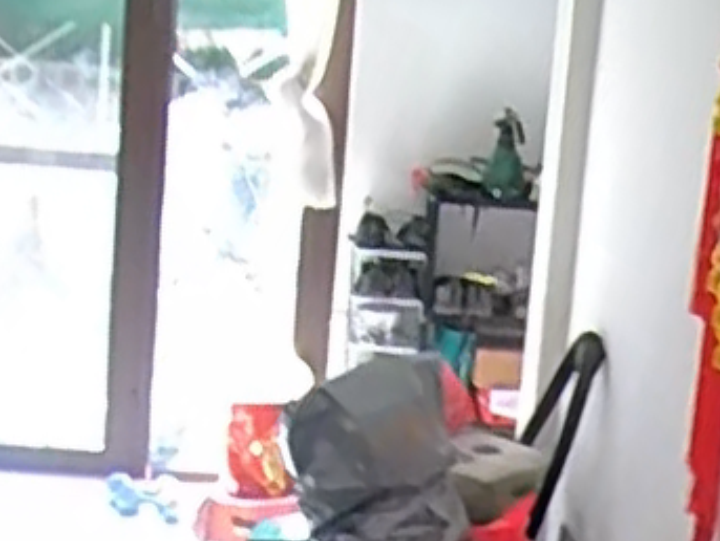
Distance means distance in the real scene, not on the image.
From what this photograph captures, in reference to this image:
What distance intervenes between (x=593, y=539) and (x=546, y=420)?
0.414 metres

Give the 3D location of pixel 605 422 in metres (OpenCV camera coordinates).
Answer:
(0.464, 0.287, 2.401)

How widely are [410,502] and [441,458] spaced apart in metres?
0.096

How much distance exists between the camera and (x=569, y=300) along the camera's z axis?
9.261 feet

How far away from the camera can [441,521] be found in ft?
7.141

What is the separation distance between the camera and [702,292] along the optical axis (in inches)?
69.17

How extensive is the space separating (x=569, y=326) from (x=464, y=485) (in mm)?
602

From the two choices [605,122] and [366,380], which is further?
[605,122]

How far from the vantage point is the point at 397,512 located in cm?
213.3

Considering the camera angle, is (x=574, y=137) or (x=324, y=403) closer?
(x=324, y=403)

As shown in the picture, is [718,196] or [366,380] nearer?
[718,196]

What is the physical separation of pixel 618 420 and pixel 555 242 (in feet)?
1.757

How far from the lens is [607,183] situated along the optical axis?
9.048ft

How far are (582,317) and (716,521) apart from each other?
1.206 m

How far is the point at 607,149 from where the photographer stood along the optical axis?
2753 mm

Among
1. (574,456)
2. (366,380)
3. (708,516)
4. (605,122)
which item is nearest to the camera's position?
(708,516)

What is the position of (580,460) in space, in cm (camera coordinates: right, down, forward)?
(42.1, 36.3, 242.8)

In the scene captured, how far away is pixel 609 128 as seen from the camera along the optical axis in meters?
2.748

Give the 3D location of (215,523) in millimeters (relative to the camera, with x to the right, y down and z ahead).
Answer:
(-324, 566, 2852)

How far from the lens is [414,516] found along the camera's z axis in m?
2.130

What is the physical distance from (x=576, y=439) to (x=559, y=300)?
0.462 metres

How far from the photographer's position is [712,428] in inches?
68.89

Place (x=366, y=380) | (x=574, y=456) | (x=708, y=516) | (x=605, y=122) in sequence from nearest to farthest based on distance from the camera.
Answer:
(x=708, y=516) < (x=366, y=380) < (x=574, y=456) < (x=605, y=122)
